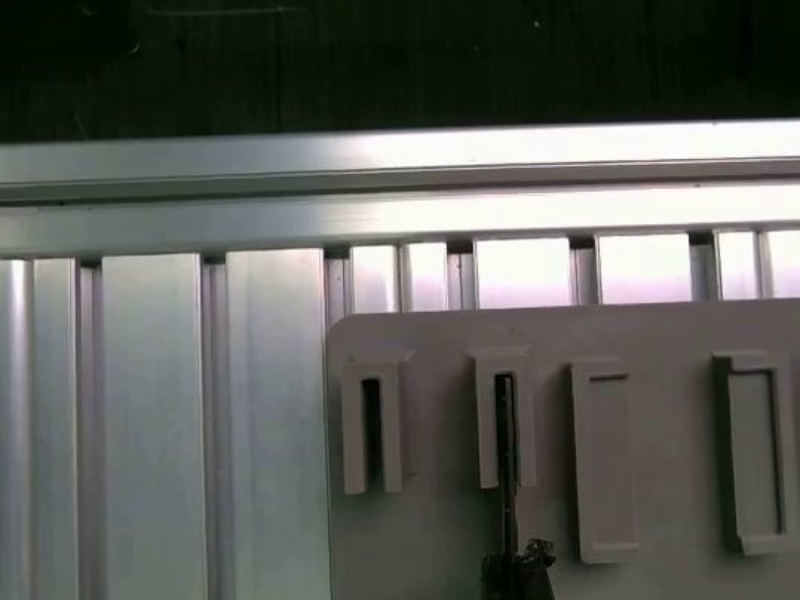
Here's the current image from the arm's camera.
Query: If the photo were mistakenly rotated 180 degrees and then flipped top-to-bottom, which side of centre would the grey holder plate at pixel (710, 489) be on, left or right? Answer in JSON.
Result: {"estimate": "left"}
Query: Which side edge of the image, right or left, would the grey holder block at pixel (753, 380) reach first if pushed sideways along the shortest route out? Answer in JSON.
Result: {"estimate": "right"}
